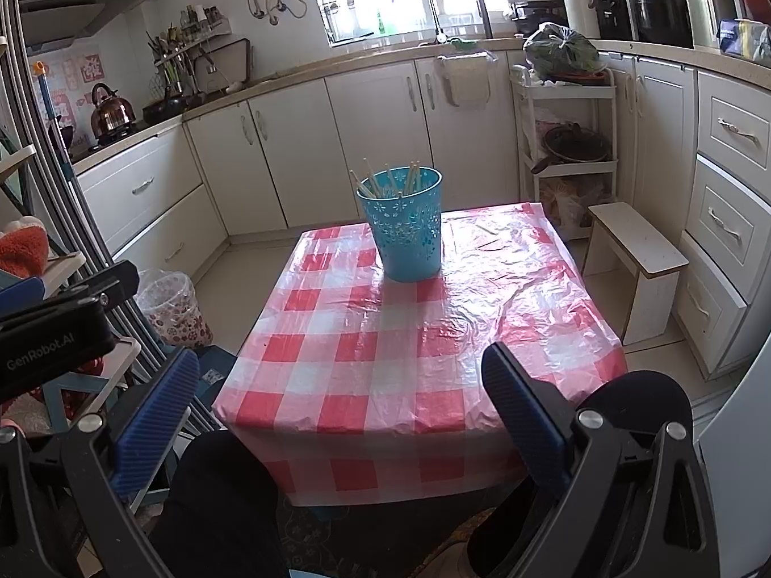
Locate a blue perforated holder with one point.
(403, 226)
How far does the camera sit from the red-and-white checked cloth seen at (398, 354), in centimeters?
43.8 cm
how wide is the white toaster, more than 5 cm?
The camera can't see the white toaster from here.
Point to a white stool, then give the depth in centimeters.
(636, 263), 65.1 cm
